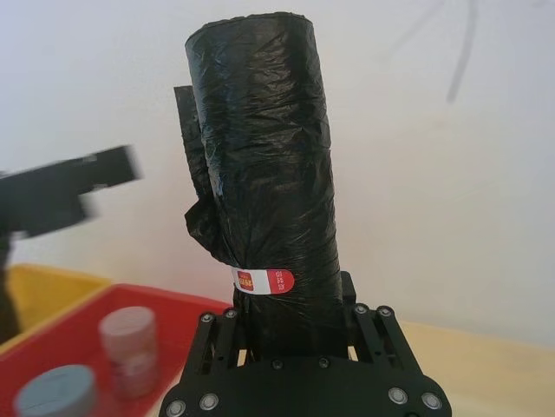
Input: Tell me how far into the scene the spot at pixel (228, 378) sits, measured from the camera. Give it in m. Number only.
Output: 0.109
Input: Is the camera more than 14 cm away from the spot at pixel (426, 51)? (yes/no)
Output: Yes.
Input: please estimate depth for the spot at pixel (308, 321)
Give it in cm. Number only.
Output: 12.4
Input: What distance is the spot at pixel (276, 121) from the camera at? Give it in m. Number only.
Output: 0.107
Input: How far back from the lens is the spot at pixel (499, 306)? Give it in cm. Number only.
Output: 34.9
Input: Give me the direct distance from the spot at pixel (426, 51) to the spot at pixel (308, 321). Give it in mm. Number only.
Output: 266
